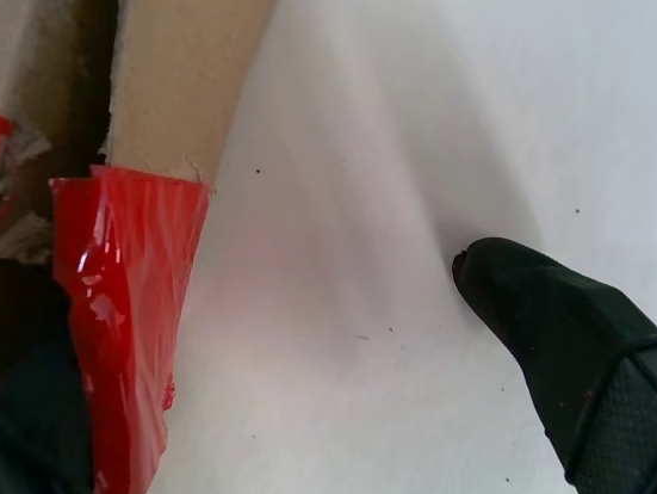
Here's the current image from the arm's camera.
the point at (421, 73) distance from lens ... 106 millimeters
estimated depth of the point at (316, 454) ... 119 millimeters
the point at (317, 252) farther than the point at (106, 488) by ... 51 millimeters
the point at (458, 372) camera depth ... 110 millimeters
